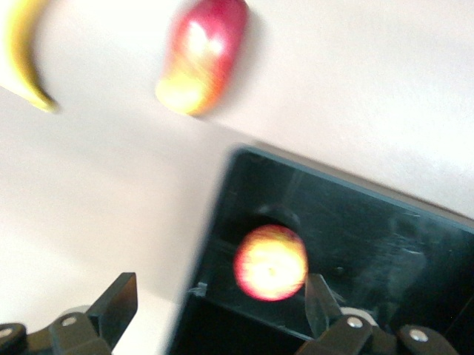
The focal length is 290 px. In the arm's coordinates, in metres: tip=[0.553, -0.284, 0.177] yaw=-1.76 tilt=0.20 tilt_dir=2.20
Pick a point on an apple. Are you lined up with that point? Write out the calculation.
Apple: at (269, 263)
Spot straight below the gripper: (251, 198)
Gap right in the picture ~ 0.024 m
Gap up in the picture ~ -0.047 m
Picture right, in the arm's axes = (cos(yaw), sin(yaw)) = (cos(-1.76), sin(-1.76)) = (-0.188, -0.982)
Picture up, in the arm's axes = (-sin(yaw), cos(yaw)) = (0.982, -0.188)
Move = gap right * picture right + gap up * picture up = 0.024 * (-0.188, -0.982) + (-0.047) * (0.982, -0.188) = (-0.051, -0.015) m
Goal = tip + move = (0.553, -0.284) + (-0.051, -0.015) = (0.502, -0.299) m
Distance to move = sqrt((-0.051)**2 + (-0.015)**2) = 0.053 m
Lined up (within 0.02 m)? 0.053 >= 0.02, so no
